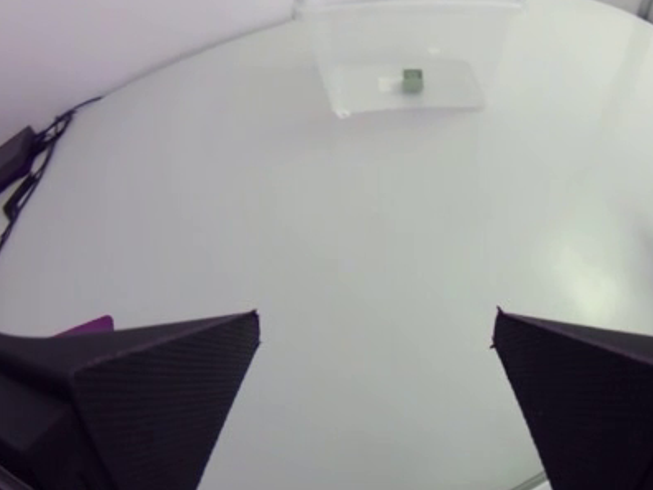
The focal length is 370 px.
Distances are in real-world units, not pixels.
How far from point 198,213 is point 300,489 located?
1.126 ft

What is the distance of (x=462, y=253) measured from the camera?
1.232ft

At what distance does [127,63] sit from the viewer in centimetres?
66.7

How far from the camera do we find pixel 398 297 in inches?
14.34

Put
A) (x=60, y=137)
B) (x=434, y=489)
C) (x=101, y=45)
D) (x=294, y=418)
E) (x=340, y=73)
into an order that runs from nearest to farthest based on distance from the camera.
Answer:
(x=434, y=489) → (x=294, y=418) → (x=340, y=73) → (x=101, y=45) → (x=60, y=137)

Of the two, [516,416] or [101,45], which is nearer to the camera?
[516,416]

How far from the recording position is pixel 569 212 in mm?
375

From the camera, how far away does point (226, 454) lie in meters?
0.310

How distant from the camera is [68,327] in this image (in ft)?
1.351

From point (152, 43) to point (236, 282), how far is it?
23.38 inches

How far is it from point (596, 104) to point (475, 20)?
29.4 cm

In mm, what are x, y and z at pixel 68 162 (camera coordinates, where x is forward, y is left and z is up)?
(596, 515, 150)

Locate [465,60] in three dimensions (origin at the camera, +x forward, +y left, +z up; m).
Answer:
(0.416, -0.175, 0.239)

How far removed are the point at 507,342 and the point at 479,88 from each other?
18.33 inches

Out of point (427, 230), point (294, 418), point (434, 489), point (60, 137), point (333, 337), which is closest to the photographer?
point (434, 489)

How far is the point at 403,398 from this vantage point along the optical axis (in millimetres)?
313

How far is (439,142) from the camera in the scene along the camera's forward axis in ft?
1.511

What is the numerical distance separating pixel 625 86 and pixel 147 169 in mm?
850

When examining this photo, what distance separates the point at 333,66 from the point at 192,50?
453 millimetres

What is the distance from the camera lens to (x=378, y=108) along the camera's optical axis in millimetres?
506

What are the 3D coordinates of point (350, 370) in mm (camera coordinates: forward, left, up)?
(336, -20, -117)

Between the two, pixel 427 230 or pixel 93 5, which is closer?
pixel 427 230

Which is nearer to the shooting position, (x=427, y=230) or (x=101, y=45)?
(x=427, y=230)
